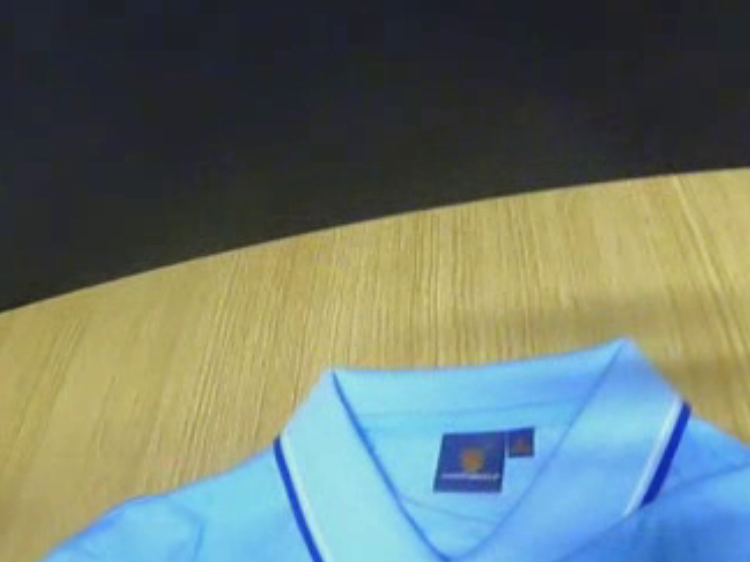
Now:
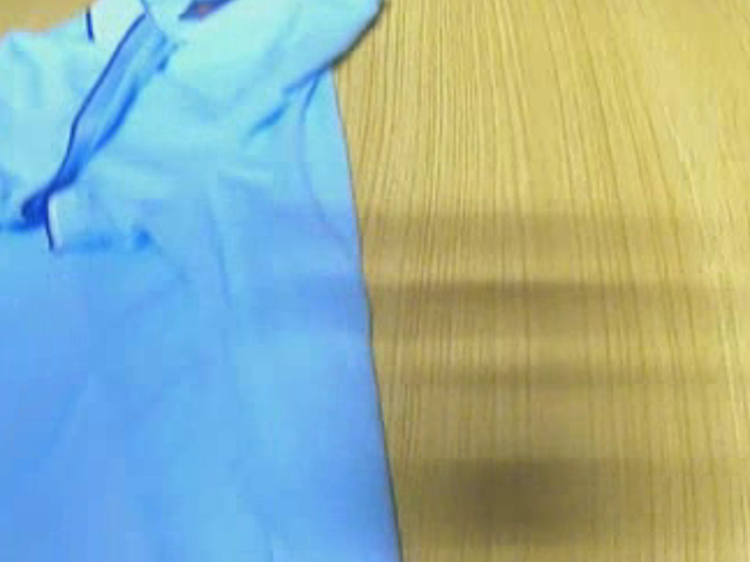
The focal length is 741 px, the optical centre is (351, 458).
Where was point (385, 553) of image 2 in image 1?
out of view
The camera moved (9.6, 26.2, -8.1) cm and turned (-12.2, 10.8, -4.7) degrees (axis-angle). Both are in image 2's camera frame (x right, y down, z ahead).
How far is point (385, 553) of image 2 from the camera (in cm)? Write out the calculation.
Same point in image 1: out of view, so can't triangulate
Depth ≈ 22.8 cm
